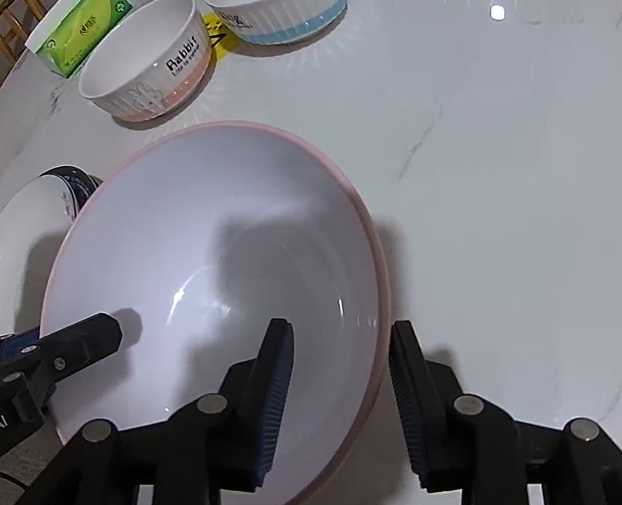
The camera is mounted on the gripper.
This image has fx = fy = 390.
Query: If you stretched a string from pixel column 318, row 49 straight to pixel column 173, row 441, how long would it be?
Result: approx. 27.1 cm
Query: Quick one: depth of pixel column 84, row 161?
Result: approx. 31.3 cm
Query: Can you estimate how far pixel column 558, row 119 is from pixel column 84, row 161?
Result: approx. 37.7 cm
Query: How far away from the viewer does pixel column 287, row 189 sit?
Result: approx. 15.6 cm
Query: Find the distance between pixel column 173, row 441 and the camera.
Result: approx. 6.8 cm
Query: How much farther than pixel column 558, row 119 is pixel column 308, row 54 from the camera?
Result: approx. 7.9 cm
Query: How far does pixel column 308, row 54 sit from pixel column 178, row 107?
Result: approx. 11.4 cm
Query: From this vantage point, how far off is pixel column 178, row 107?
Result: approx. 28.9 cm
